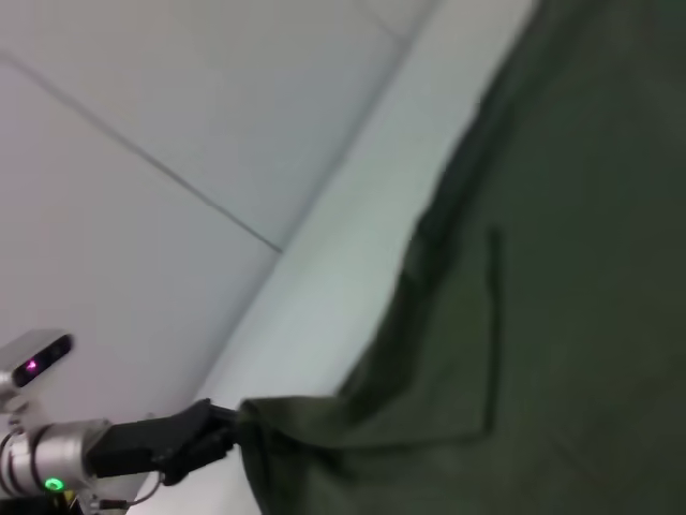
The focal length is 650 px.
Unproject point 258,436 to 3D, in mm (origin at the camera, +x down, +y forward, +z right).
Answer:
(135, 501, -70)

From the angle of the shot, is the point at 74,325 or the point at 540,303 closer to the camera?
the point at 540,303

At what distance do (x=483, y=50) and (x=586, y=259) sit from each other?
0.450 meters

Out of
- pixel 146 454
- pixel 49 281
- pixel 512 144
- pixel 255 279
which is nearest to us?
pixel 146 454

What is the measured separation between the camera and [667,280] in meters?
0.347

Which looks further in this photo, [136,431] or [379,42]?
[379,42]

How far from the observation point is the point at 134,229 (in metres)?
0.880

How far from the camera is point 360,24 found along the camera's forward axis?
102.3cm

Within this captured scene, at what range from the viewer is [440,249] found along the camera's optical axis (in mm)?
522

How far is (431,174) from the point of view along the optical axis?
688mm

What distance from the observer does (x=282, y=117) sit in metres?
0.970

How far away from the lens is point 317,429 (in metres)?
0.493

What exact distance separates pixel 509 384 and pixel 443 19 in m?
0.737

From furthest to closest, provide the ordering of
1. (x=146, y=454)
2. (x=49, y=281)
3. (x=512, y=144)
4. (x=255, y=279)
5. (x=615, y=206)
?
(x=255, y=279) > (x=49, y=281) > (x=512, y=144) > (x=146, y=454) > (x=615, y=206)

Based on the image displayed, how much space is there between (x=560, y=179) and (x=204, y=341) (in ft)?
1.983

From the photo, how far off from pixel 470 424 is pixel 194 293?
0.597 metres

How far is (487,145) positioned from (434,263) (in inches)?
5.39

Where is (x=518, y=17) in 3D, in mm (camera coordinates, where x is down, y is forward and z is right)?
(-279, 752, 193)

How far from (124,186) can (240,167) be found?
0.535 feet

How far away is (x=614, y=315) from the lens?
14.22 inches

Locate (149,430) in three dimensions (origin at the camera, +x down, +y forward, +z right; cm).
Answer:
(13.2, 50.6, -15.5)

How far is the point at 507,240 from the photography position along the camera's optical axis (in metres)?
0.480
